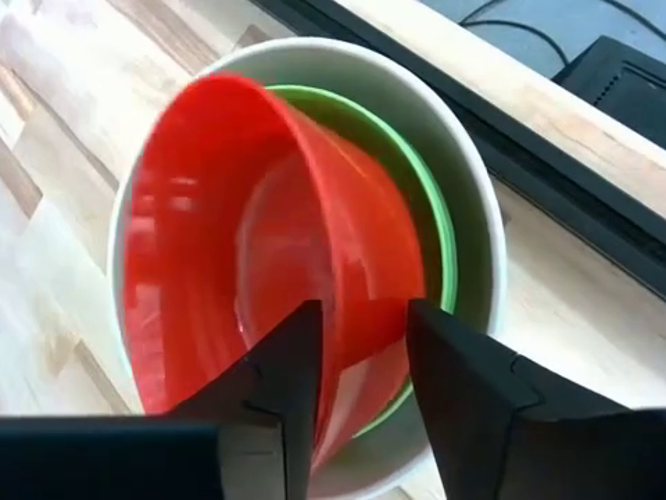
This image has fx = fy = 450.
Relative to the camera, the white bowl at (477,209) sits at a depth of 0.119 m.
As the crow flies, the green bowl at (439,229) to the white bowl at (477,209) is 0.013 m.
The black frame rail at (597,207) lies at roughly 0.159 m from the camera.
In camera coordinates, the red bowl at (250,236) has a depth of 0.173 m.
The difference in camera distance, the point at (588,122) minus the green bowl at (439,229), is 0.047 m.
